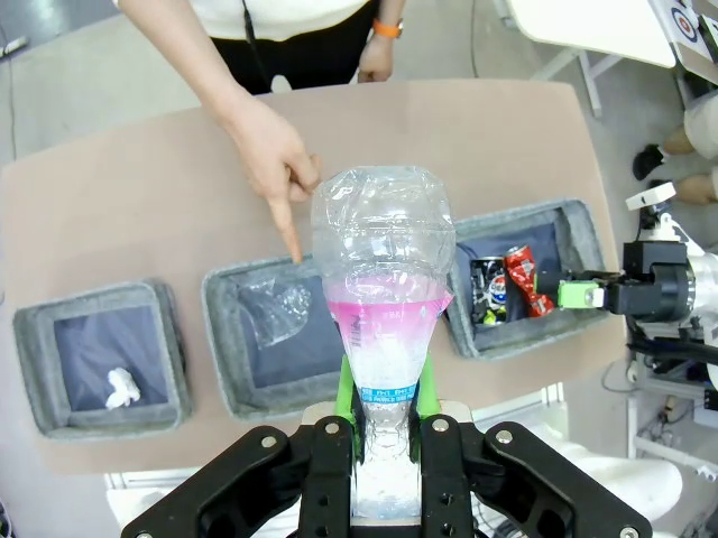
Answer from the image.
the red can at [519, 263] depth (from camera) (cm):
64.6
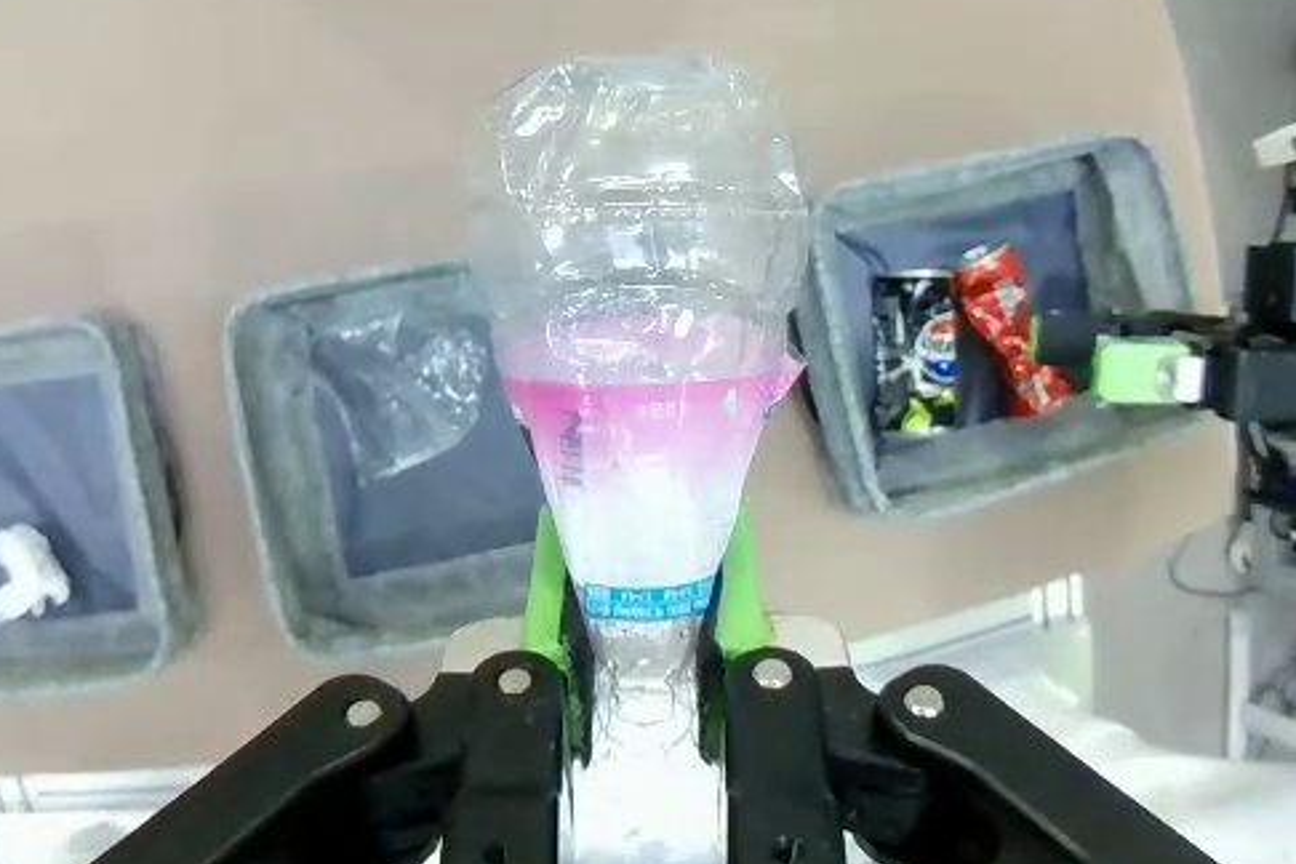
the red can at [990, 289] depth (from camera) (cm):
63.3
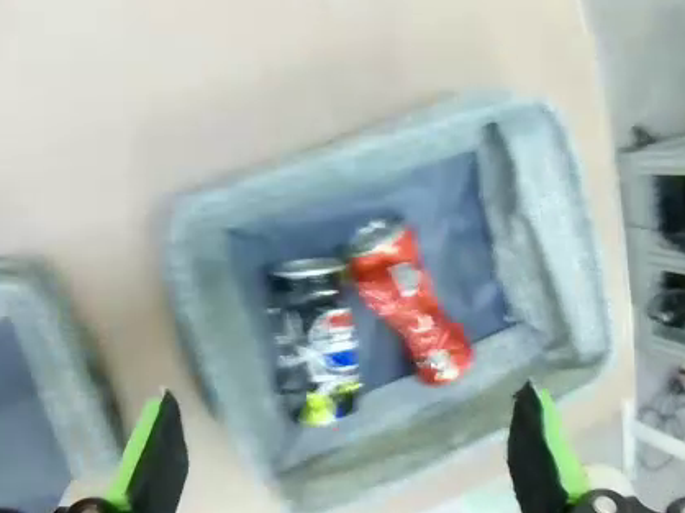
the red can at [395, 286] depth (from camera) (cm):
40.6
